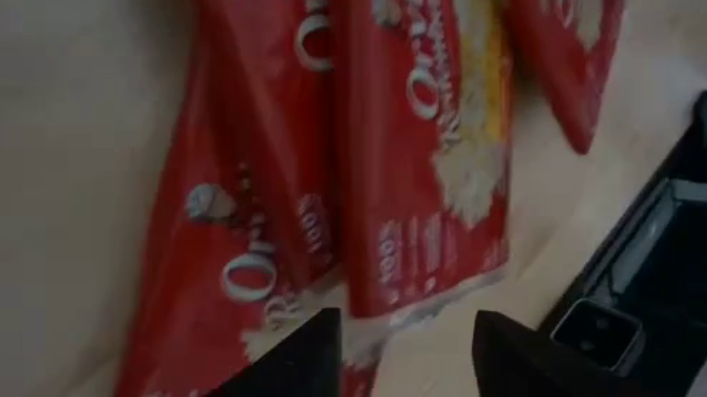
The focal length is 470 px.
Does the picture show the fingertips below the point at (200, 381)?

no

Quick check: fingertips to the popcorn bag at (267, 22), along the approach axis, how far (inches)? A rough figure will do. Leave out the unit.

1

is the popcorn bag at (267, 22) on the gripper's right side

no

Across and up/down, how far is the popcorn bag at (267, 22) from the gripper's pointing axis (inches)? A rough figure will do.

1 left, then 3 up

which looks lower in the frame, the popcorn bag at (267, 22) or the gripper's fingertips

the gripper's fingertips

